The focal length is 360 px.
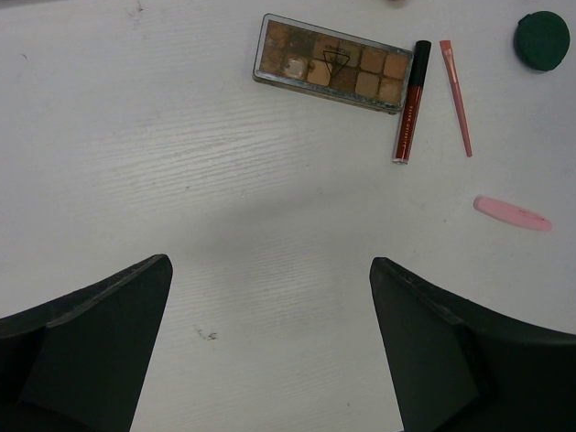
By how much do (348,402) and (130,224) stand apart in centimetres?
25.2

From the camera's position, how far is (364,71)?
0.987ft

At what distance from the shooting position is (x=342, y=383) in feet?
1.074

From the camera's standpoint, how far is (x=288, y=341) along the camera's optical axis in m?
0.317

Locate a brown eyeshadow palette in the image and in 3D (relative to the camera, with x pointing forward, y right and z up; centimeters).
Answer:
(329,62), at (29.6, 3.4, 12.6)

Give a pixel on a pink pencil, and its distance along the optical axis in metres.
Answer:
[456, 97], 0.316 metres

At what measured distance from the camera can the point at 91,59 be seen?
278mm

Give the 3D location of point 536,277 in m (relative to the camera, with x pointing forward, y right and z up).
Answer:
(0.343, 0.239, -0.060)

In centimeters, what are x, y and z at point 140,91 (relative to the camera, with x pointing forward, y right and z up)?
(28.4, -11.8, 9.9)

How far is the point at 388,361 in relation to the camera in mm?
127

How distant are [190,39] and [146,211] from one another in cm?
14.3

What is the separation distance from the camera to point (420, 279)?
0.114 meters

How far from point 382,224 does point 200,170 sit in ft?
0.539

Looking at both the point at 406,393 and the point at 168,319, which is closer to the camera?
the point at 406,393

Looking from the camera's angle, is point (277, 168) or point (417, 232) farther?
point (417, 232)

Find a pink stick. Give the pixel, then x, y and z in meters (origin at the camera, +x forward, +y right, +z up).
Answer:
(512, 212), at (0.330, 0.208, 0.003)

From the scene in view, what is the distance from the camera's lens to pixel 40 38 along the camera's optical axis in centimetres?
27.2

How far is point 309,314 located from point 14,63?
1.021 feet

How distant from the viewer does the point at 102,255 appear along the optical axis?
0.954ft

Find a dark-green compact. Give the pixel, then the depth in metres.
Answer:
(542, 40), 0.316 metres

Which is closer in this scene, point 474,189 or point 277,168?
point 277,168
